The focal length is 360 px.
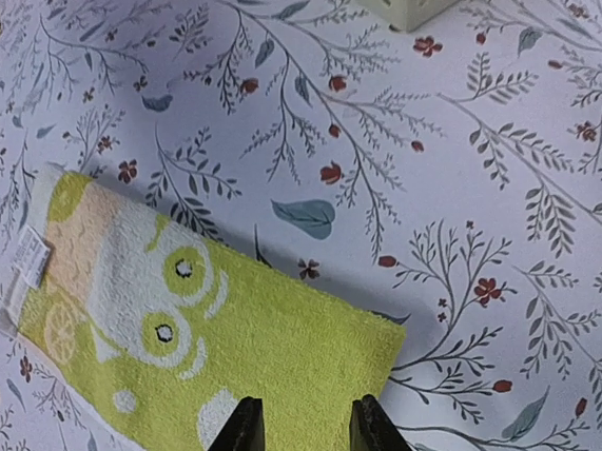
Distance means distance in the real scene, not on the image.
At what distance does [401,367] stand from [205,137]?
0.16 meters

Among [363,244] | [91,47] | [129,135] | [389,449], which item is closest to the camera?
[389,449]

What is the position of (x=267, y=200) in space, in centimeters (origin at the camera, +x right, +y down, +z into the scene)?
(-1.7, -1.3, 18.5)

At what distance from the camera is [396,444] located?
0.07 metres

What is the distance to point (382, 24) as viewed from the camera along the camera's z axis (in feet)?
0.65

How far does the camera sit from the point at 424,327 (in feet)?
0.51

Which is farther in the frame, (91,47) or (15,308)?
(91,47)

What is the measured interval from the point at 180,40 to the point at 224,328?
0.20 m

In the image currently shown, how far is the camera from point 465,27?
0.608 feet

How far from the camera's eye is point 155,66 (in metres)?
0.23

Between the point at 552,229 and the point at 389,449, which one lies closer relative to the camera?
the point at 389,449

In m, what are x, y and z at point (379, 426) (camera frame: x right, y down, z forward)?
(0.018, 0.046, 0.073)

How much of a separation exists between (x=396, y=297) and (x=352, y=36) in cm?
15.5

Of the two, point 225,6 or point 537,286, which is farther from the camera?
point 225,6

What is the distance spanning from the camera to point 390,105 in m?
0.18

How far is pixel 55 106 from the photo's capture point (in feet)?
0.81

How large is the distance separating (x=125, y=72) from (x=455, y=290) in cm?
26.4

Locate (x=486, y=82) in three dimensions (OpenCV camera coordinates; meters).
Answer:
(0.105, -0.081, 0.175)

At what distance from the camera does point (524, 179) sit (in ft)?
0.52

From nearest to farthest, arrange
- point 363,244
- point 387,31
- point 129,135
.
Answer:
point 363,244
point 387,31
point 129,135

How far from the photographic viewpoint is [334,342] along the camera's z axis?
0.14 m

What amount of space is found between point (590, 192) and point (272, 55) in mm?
203

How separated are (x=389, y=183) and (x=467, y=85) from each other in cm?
7.6
